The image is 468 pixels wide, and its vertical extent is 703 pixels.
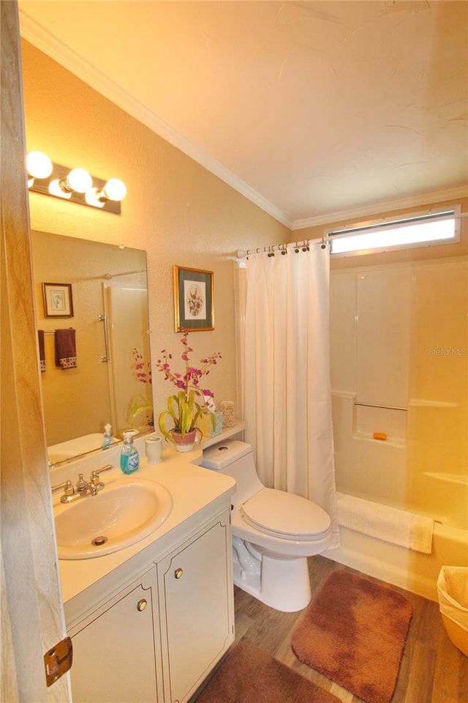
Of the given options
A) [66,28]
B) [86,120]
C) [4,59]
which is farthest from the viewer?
[86,120]

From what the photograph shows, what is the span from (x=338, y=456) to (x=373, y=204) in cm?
203

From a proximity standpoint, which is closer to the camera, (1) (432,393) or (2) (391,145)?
(2) (391,145)

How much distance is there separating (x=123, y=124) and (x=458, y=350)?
2415mm

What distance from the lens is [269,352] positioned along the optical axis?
2033 mm

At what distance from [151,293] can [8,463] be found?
4.13 feet

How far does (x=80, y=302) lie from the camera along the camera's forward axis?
1277mm

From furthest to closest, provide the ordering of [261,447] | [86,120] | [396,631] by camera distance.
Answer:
[261,447] → [396,631] → [86,120]

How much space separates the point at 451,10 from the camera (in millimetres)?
987

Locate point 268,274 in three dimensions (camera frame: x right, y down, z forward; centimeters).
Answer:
(22, -49, 199)

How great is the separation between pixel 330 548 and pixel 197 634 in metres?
1.11

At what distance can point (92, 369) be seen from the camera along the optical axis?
134 centimetres

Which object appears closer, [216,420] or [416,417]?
[216,420]

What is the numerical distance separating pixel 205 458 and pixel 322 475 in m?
0.74

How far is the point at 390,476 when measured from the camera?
2.35 m

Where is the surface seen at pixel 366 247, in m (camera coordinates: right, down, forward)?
(1.07, -0.84, 2.52)

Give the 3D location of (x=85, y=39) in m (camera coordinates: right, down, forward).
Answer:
(-0.52, -1.10, 1.10)

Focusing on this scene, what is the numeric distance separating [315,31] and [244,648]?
2.50 m

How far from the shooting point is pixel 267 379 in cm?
206

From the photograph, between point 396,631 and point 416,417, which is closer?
point 396,631

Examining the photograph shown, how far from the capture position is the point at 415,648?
145cm

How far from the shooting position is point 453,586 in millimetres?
1534

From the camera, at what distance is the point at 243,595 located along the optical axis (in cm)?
176
